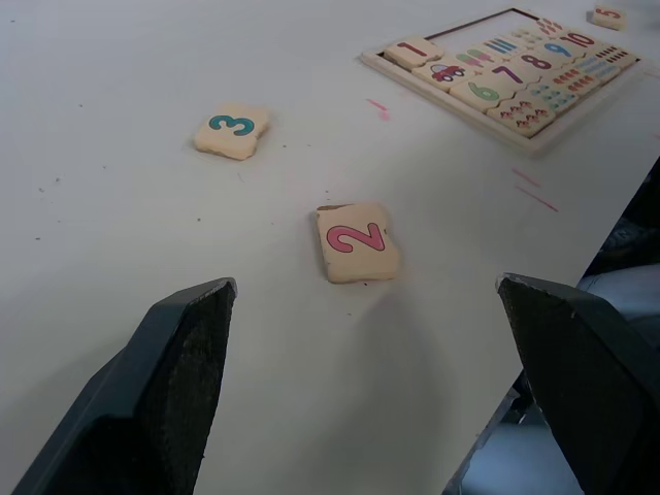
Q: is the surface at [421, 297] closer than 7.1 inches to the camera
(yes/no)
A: Yes.
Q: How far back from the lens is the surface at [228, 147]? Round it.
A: 7 inches.
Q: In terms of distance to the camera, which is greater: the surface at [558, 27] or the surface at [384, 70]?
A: The surface at [558, 27].
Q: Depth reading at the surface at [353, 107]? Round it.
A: 9 inches.
